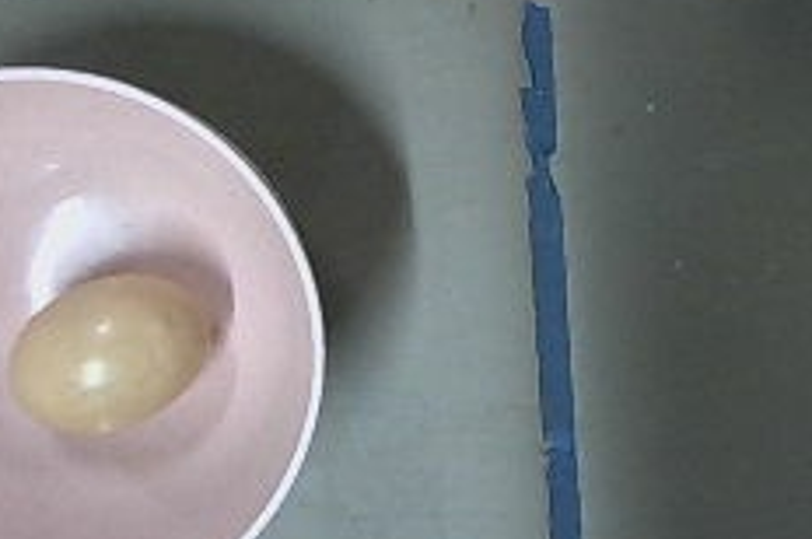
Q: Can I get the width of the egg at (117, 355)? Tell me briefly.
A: I'd say 4.3 centimeters.
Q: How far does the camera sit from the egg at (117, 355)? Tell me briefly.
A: The camera is 45.3 centimeters from the egg at (117, 355).
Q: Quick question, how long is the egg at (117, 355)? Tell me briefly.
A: I'd put the egg at (117, 355) at 6.3 centimeters.
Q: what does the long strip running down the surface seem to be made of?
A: looks like torn tape
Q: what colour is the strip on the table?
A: blue
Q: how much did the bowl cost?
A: i can't tell the bowl's price from a photo.
